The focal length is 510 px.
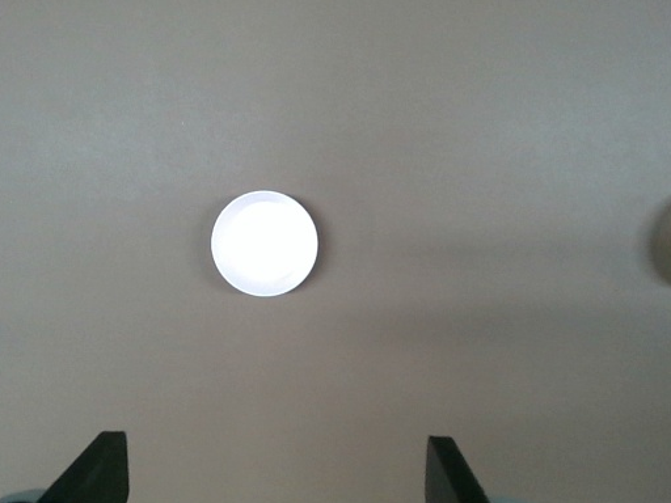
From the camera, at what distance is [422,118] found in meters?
0.606

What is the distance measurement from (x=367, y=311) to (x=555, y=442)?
0.300m

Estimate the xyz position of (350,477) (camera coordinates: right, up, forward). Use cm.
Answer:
(1.9, -29.3, 64.7)

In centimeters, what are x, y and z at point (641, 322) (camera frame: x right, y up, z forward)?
(38.1, -9.0, 64.7)

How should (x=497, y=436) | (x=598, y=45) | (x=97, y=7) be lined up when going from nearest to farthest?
(x=97, y=7)
(x=598, y=45)
(x=497, y=436)

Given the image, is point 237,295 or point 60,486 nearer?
point 60,486

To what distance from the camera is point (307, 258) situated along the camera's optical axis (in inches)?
22.97

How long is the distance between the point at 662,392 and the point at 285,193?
541mm

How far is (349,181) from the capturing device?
61.1 centimetres

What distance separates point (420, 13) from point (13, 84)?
475 mm

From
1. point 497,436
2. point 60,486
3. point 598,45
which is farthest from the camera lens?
point 497,436

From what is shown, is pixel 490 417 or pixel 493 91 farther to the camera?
pixel 490 417

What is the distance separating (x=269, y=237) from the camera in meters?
0.595

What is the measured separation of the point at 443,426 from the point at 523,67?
446 mm

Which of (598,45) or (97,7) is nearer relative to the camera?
(97,7)

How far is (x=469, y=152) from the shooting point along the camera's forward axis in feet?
2.011

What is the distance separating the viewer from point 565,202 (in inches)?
24.62

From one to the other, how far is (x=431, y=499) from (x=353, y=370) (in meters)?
0.499

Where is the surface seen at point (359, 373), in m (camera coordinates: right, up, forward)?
(0.030, -0.154, 0.634)

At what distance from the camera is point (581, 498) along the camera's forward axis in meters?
0.666

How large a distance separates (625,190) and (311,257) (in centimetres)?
38.7

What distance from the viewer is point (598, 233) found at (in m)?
0.632

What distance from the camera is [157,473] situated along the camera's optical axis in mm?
633
